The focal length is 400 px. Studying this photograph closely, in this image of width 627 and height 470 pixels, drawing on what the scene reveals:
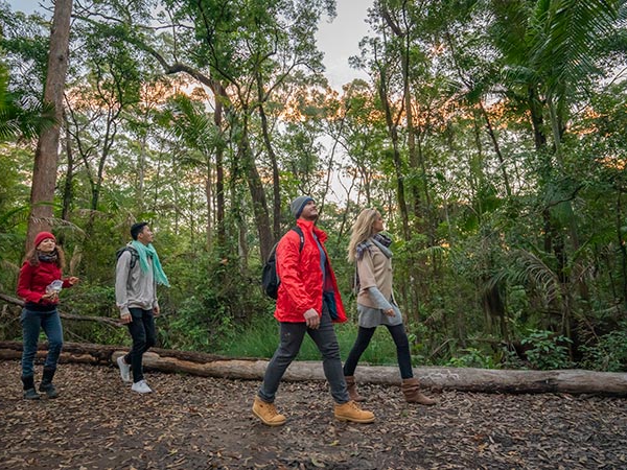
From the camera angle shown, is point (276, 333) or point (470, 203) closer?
point (276, 333)

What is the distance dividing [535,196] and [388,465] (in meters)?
5.15

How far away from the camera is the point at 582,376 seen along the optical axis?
4194 mm

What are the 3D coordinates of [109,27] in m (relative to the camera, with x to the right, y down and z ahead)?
(-5.32, -5.39, 10.28)

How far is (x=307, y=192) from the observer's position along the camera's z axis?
14.6 meters

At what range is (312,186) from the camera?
1531 centimetres

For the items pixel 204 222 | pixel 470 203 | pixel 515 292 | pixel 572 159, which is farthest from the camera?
pixel 204 222

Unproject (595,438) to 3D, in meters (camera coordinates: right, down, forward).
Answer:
(2.20, 1.59, 3.15)

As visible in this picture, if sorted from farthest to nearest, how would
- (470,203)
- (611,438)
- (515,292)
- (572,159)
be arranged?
(470,203) > (515,292) > (572,159) > (611,438)

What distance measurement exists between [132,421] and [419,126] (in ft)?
32.3

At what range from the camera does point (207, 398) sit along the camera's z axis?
446cm

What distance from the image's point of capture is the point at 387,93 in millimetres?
9877

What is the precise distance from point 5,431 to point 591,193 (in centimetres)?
791

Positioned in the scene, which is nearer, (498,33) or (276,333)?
(276,333)

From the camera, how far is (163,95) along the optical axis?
43.0 ft

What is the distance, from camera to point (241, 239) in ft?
34.4

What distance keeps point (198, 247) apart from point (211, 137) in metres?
3.44

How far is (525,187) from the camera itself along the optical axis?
723cm

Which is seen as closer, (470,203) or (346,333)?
(346,333)

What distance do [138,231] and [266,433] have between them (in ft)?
8.87

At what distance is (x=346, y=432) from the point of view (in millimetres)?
3267

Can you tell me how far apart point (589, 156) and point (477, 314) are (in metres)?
4.47

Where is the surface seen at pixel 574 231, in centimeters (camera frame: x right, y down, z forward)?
(446, -6, 692)
